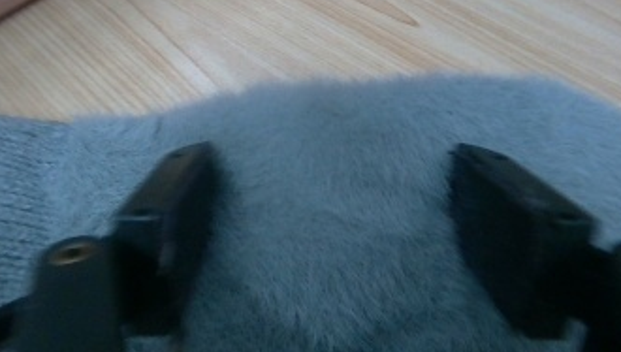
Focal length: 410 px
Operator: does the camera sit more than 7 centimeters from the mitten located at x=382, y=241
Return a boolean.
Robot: True
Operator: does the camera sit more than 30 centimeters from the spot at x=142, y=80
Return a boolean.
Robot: False
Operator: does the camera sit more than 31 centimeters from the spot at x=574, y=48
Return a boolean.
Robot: False
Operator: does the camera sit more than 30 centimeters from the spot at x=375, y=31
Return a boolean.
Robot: False
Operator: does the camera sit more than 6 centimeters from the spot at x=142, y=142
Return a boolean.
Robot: True
